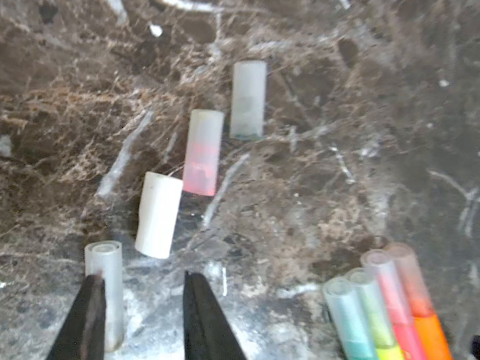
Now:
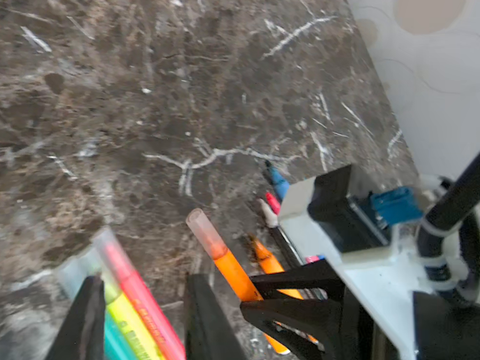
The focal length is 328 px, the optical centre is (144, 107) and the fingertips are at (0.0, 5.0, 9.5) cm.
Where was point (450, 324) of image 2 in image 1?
out of view
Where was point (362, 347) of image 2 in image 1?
out of view
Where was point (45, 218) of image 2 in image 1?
[317, 223]
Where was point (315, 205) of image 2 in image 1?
out of view
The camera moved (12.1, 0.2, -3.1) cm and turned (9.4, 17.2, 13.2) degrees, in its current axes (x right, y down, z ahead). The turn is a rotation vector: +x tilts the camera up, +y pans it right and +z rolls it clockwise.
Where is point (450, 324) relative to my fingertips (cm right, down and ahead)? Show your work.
Match in image 1: out of view, so can't triangulate
Estimated depth ~ 17.4 cm
Right of the camera ~ 16.3 cm
Down from the camera ~ 10.8 cm
Offset = (right, down, depth) - fingertips = (16.3, 10.8, 17.4) - (0.0, 5.0, 9.5) = (16.3, 5.8, 7.9) cm
Between the fingers? no
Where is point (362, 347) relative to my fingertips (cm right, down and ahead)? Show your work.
Match in image 1: out of view, so can't triangulate
Estimated depth ~ 19.0 cm
Right of the camera ~ 12.7 cm
Down from the camera ~ 13.1 cm
Offset = (right, down, depth) - fingertips = (12.7, 13.1, 19.0) - (0.0, 5.0, 9.5) = (12.7, 8.1, 9.5) cm
Between the fingers? no
